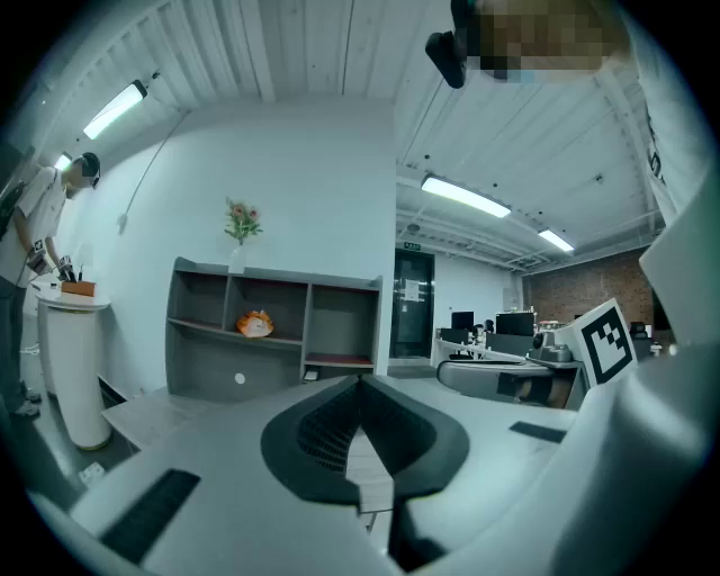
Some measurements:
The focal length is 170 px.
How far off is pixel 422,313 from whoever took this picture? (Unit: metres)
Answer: 3.184 m
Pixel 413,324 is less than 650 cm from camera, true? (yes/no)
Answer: yes
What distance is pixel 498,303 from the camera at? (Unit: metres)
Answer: 3.473 m
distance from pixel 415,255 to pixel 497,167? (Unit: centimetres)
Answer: 212.4 cm
